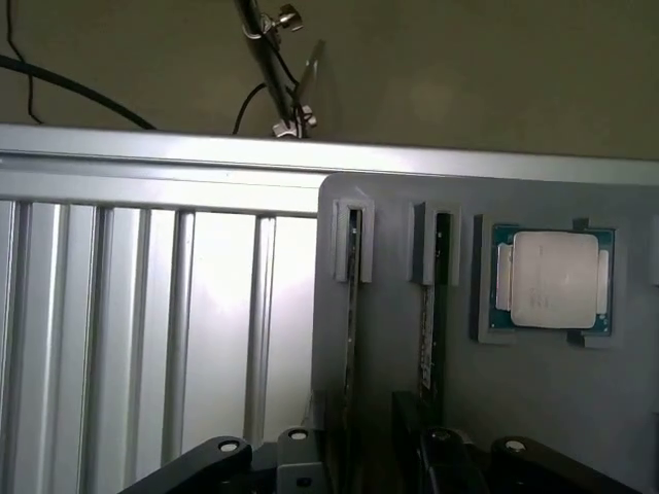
<question>Work out how far the point at <571, 129> is from the camera's viewpoint. Use a full sentence.</question>
<answer>Measured from the camera, the point at <571, 129> is 1058 mm away.</answer>
<question>Report the depth value at the point at <404, 191>. Use a full sentence.</question>
<answer>The range from the camera to the point at <404, 191> is 186 mm.</answer>
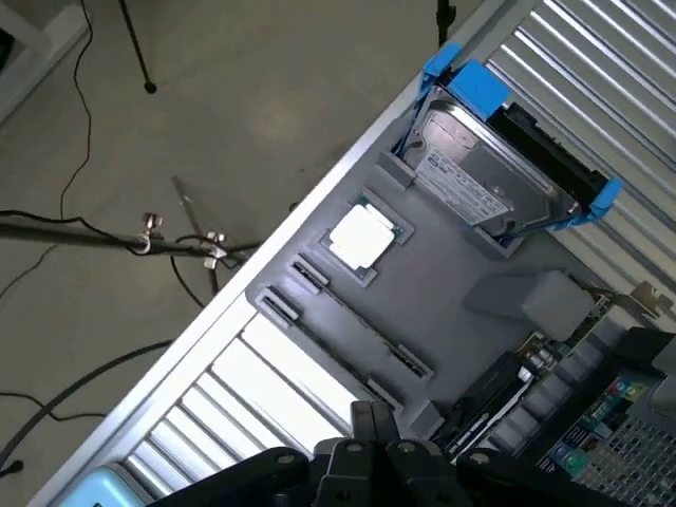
<question>Work out how far the point at <52, 344> is from the camera's viewpoint. Use a full sentence.</question>
<answer>Measured from the camera, the point at <52, 344> is 1209 mm away.</answer>
<question>Report the depth value at the point at <126, 209>. Use a full sentence.</question>
<answer>The range from the camera to the point at <126, 209> is 1226 mm.</answer>
